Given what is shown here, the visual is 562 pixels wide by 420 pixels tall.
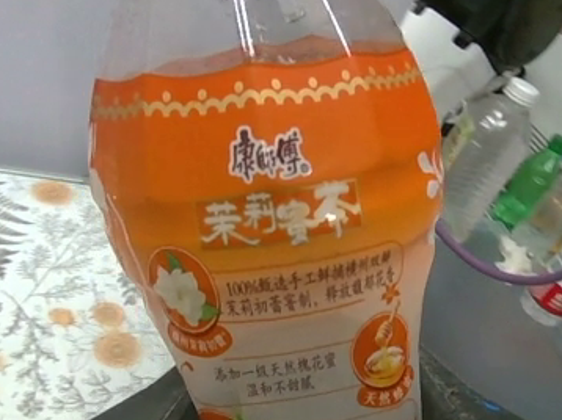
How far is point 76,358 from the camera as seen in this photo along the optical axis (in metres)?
0.503

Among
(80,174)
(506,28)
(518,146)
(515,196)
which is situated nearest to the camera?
(506,28)

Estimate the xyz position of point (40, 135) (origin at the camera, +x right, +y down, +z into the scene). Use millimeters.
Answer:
(-263, -80, 705)

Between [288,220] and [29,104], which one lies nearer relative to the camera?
[288,220]

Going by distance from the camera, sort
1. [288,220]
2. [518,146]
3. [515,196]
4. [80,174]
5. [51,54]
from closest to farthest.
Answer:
[288,220] < [51,54] < [80,174] < [518,146] < [515,196]

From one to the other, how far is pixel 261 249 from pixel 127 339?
483 millimetres

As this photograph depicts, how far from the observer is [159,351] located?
535 millimetres

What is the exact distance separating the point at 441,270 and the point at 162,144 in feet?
2.486

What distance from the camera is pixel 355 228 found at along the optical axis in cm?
8.4

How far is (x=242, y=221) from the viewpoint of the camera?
83mm

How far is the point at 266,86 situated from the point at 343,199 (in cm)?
1.8

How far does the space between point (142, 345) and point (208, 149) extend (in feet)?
1.583

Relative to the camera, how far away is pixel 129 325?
54.9 centimetres

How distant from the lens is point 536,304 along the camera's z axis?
0.769m

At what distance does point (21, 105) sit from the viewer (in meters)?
0.681

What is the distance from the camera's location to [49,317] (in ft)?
1.734

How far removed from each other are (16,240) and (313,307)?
0.560 metres

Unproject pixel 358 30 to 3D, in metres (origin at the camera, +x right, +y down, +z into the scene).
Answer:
(0.011, -0.025, 0.087)

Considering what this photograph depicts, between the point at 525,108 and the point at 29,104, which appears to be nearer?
the point at 29,104

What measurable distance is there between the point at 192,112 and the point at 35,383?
0.452 m

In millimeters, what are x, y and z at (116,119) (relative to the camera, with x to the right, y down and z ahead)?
(-23, -12, 89)

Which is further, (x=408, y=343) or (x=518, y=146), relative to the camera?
(x=518, y=146)

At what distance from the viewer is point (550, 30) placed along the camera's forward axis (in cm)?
42.7
